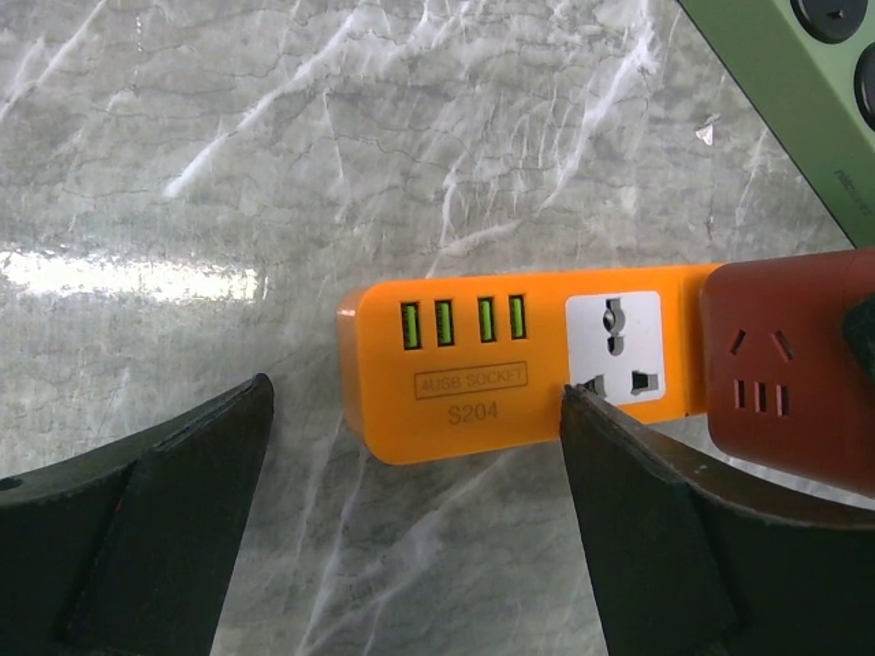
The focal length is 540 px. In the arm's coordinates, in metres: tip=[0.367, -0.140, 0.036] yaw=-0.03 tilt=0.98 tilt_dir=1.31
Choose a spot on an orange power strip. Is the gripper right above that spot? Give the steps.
Orange power strip: at (457, 365)
Going straight down, the gripper lands at: (414, 394)
Gap right in the image: about 0.010 m
Gap up in the image: about 0.008 m
Image right, in the arm's axes = (cos(yaw), sin(yaw)) = (cos(-0.03), sin(-0.03)) = (1.000, -0.030)
Image up, in the arm's axes = (-sin(yaw), cos(yaw)) = (0.030, 1.000)
Move = gap right * image right + gap up * image up = 0.010 * (1.000, -0.030) + 0.008 * (0.030, 1.000) = (0.010, 0.008) m
Target = tip + move = (0.367, -0.140) + (0.010, 0.008) = (0.377, -0.132) m
Distance to move = sqrt(0.010^2 + 0.008^2) = 0.013 m
Lined up (within 0.02 m)? 0.013 < 0.02, so yes
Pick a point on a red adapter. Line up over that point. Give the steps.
Red adapter: at (790, 395)
Going straight down, the gripper lands at: (414, 394)
Gap right in the image: about 0.080 m
Gap up in the image: about 0.002 m
Image right, in the arm's axes = (cos(yaw), sin(yaw)) = (cos(-0.03), sin(-0.03)) = (1.000, -0.030)
Image up, in the arm's axes = (-sin(yaw), cos(yaw)) = (0.030, 1.000)
Move = gap right * image right + gap up * image up = 0.080 * (1.000, -0.030) + 0.002 * (0.030, 1.000) = (0.080, 0.000) m
Target = tip + move = (0.367, -0.140) + (0.080, 0.000) = (0.447, -0.140) m
Distance to move = sqrt(0.080^2 + 0.000^2) = 0.080 m
Lined up already (within 0.02 m)? 0.080 >= 0.02, so no
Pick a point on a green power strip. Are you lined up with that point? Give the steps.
Green power strip: at (800, 58)
Going straight down, the gripper lands at: (414, 394)
Gap right in the image: about 0.141 m
Gap up in the image: about 0.121 m
Image right, in the arm's axes = (cos(yaw), sin(yaw)) = (cos(-0.03), sin(-0.03)) = (1.000, -0.030)
Image up, in the arm's axes = (-sin(yaw), cos(yaw)) = (0.030, 1.000)
Move = gap right * image right + gap up * image up = 0.141 * (1.000, -0.030) + 0.121 * (0.030, 1.000) = (0.145, 0.117) m
Target = tip + move = (0.367, -0.140) + (0.145, 0.117) = (0.512, -0.023) m
Distance to move = sqrt(0.145^2 + 0.117^2) = 0.186 m
Lined up (within 0.02 m)? 0.186 >= 0.02, so no
